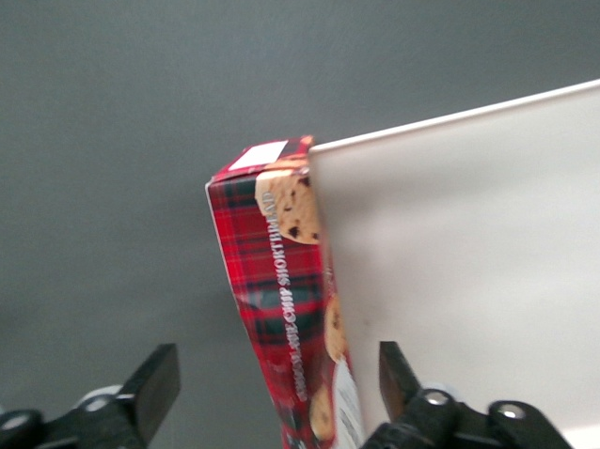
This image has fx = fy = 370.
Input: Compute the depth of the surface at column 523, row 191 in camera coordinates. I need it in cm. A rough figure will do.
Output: 19 centimeters
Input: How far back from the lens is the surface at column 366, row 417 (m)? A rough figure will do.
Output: 0.24 meters
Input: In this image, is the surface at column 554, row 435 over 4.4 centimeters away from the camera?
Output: Yes
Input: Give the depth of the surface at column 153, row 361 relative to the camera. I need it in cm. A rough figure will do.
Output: 13 centimeters
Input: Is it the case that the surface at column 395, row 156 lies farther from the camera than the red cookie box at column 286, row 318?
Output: Yes
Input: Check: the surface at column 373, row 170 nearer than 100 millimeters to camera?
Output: No
